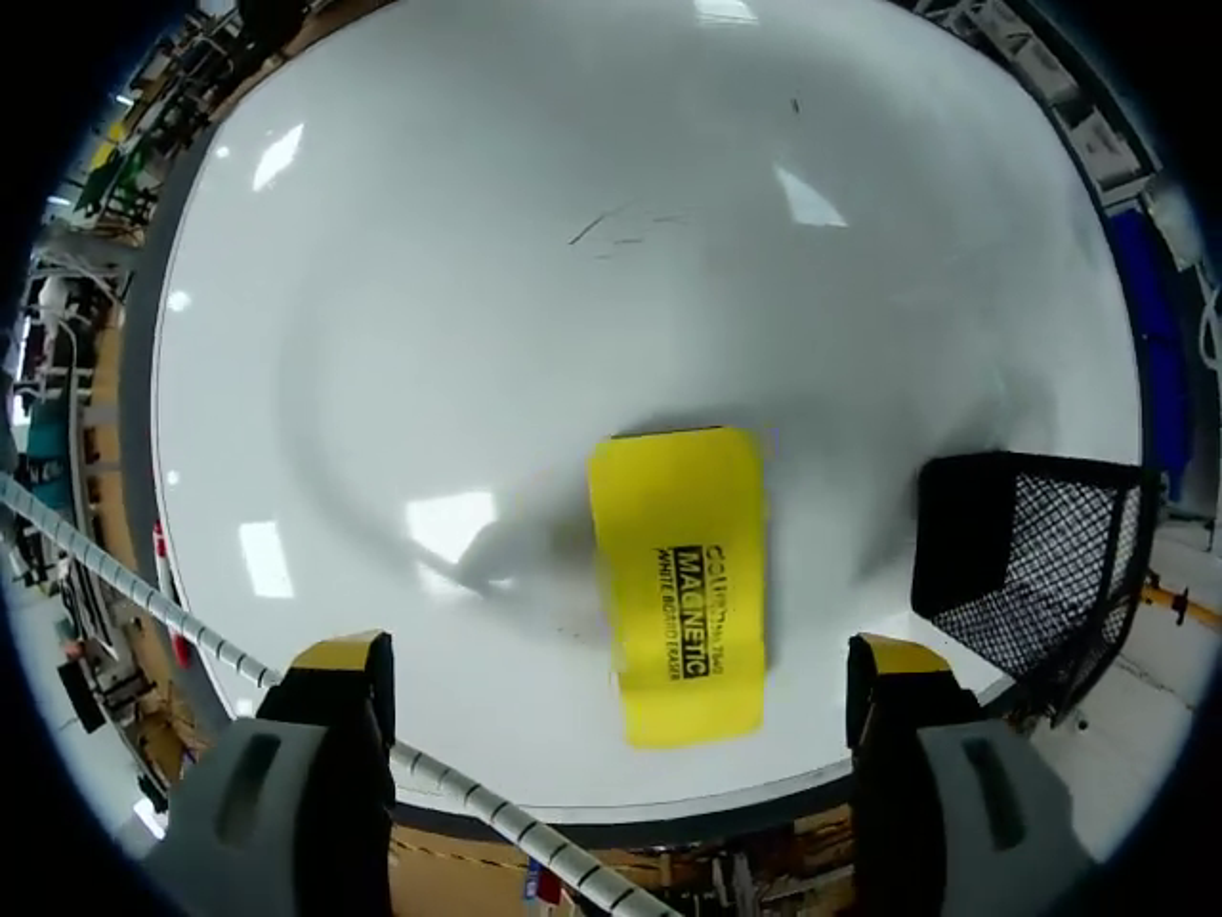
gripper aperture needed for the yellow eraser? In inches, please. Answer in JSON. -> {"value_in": 1.9}
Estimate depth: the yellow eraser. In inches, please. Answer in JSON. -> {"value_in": 4.4}
